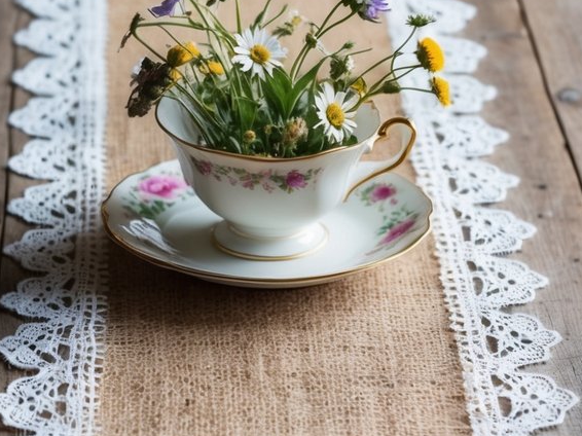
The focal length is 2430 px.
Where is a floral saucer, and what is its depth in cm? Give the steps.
Pixel: (199, 254)
Endpoints: (103, 221), (427, 232)
Span in the image = sqrt((427 - 103)**2 + (232 - 221)**2) = 324 px
True span ~ 15.6 cm
Distance = focal length * true span / span in the image = 2430 * 15.6 / 324 = 117.0 cm
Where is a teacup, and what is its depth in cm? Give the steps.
Pixel: (278, 184)
Endpoints: (195, 190), (403, 159)
Span in the image = sqrt((403 - 195)**2 + (190 - 159)**2) = 210 px
True span ~ 9.9 cm
Distance = focal length * true span / span in the image = 2430 * 9.9 / 210 = 114.6 cm
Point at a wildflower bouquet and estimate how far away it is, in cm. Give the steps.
Pixel: (262, 68)
Endpoints: (122, 43), (438, 71)
Span in the image = sqrt((438 - 122)**2 + (71 - 43)**2) = 317 px
True span ~ 14.9 cm
Distance = focal length * true span / span in the image = 2430 * 14.9 / 317 = 114.2 cm
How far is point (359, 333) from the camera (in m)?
1.127
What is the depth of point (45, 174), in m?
1.261
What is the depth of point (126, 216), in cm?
117.9
